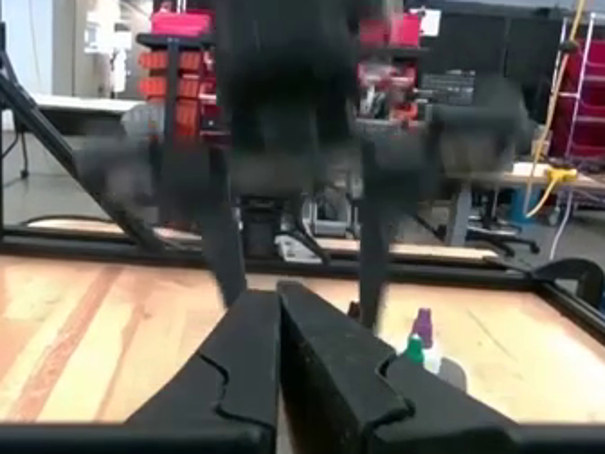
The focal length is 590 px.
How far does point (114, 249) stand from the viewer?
0.74 metres

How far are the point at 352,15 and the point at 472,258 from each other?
28.02 inches

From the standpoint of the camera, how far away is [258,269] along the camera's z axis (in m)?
0.76

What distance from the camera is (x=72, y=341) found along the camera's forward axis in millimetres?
529

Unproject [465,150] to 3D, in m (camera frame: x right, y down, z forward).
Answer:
(0.062, -0.030, 0.235)

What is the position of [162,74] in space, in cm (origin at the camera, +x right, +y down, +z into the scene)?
(-62.3, -67.9, 252.3)

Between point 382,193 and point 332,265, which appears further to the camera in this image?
point 332,265

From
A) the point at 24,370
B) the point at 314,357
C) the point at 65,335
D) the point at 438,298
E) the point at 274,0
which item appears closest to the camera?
the point at 314,357

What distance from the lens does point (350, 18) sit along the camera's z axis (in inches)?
8.25

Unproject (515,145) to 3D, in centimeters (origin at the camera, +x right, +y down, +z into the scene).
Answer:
(8.1, -3.2, 23.6)

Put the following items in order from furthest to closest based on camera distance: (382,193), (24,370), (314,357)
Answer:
(24,370) > (382,193) > (314,357)

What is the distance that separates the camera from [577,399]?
0.55 m

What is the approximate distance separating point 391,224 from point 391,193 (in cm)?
1.3

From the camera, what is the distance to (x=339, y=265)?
0.77 metres

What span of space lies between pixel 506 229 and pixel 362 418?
3930mm

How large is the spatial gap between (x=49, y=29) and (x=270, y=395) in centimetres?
519.5

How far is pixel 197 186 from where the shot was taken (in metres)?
0.24

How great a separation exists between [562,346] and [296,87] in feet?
1.78

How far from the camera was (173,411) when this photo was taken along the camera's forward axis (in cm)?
6.0

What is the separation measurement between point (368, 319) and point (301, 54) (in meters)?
0.11

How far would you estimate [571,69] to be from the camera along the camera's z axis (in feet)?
12.83

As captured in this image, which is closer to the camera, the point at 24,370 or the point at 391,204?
the point at 391,204
